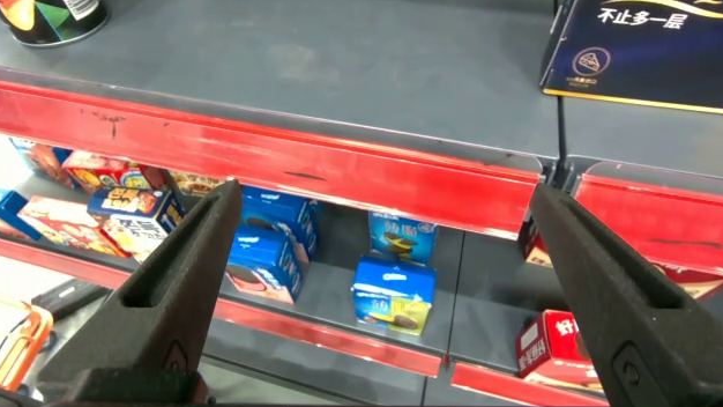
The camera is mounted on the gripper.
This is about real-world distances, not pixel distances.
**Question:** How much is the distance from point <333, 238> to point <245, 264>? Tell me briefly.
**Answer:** The distance is about 18.2 centimeters.

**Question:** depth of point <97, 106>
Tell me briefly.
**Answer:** About 24.4 centimeters from the camera.

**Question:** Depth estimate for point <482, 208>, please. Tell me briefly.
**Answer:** That's 21.9 centimeters.

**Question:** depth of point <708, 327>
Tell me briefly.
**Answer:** 7.2 centimeters, roughly.

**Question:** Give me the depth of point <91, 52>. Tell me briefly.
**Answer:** The depth is 27.2 centimeters.

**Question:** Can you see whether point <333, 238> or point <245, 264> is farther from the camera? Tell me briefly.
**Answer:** Looks like point <333, 238>.

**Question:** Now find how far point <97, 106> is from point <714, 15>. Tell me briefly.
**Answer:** ~34.4 centimeters

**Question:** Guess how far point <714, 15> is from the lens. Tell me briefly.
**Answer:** It's about 17.5 centimeters away.

